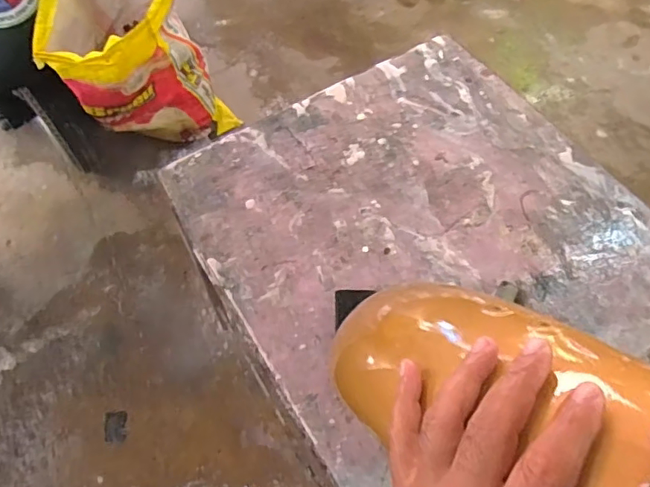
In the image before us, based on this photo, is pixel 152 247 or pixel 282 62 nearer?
pixel 152 247

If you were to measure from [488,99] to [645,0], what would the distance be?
1532 mm

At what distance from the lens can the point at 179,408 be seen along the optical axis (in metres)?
1.316

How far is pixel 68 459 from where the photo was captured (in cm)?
125.0

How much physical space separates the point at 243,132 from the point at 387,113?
24.2cm

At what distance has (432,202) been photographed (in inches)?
31.16

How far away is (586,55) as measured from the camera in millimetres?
1860

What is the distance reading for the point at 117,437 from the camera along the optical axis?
1279 millimetres

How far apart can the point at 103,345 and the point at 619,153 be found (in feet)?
5.377

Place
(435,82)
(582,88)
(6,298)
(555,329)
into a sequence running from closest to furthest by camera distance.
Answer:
(555,329) < (435,82) < (6,298) < (582,88)

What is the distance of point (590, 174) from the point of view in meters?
0.820

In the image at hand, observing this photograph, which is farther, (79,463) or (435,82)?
(79,463)

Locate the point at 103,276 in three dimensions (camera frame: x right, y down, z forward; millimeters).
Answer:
(-634, 95, 1459)

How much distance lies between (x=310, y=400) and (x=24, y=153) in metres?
1.462

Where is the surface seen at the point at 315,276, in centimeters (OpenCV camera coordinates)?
(-1.4, 4.5, 73.0)

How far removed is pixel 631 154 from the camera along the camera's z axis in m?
1.690

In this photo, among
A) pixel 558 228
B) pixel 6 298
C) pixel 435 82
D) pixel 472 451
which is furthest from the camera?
pixel 6 298

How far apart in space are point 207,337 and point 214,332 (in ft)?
0.077

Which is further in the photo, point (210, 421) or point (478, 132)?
point (210, 421)

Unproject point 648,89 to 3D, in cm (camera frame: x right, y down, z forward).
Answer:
(105.3, -50.5, 176.0)

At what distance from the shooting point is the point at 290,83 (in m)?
1.813

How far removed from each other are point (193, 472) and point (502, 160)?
0.993 m

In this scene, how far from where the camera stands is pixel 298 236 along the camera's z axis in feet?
2.500
